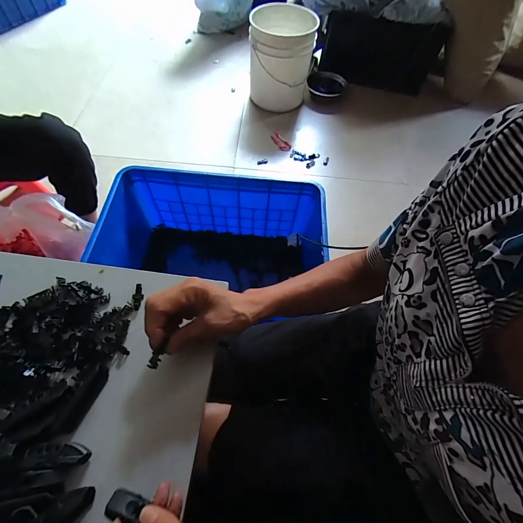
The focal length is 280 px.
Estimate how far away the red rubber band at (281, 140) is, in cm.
133.7
